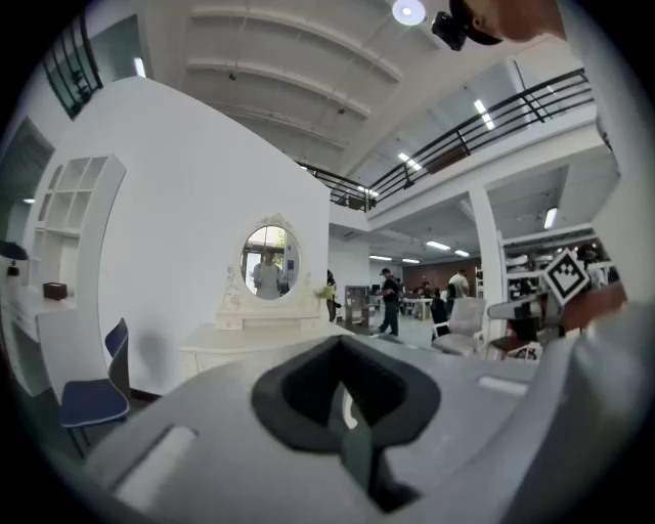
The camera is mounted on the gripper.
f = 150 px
the spot at (238, 221) depth estimate: 1.03 m
the spot at (429, 265) depth (from camera): 5.38 m
the spot at (257, 227) distance from lens: 1.10 m
farther from viewpoint the spot at (369, 175) vs the spot at (212, 262): the spot at (369, 175)
the spot at (367, 217) depth (from camera): 3.53 m
